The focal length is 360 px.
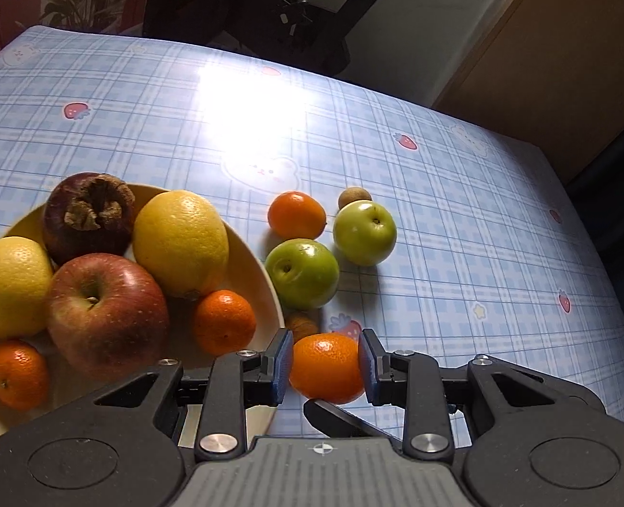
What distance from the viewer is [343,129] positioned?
0.35 meters

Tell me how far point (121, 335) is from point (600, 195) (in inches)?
29.07

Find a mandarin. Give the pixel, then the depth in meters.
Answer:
[327, 367], 0.143 meters

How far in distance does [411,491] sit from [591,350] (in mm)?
407

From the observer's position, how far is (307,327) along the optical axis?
0.646 ft

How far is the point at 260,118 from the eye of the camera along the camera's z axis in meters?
0.32

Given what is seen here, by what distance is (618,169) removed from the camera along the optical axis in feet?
1.52

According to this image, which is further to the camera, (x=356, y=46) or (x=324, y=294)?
(x=356, y=46)

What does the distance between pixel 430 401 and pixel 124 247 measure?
0.550ft

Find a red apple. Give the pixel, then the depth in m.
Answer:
(106, 312), 0.128 m

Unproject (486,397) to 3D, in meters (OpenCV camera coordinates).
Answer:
(0.040, 0.033, 0.071)

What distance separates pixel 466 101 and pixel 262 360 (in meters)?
0.60

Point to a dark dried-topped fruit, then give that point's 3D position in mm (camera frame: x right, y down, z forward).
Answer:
(89, 216), at (-107, -18, 149)

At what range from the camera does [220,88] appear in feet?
1.05

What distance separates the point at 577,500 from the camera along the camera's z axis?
0.117 feet

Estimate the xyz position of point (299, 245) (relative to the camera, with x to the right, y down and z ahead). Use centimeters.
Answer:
(-0.7, -0.5, 20.5)

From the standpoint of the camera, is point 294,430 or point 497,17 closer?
point 294,430

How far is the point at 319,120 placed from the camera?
1.122 ft

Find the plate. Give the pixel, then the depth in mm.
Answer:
(255, 264), 204 mm

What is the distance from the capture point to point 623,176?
45.7cm

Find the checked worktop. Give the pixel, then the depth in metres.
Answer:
(475, 225), 0.337 metres
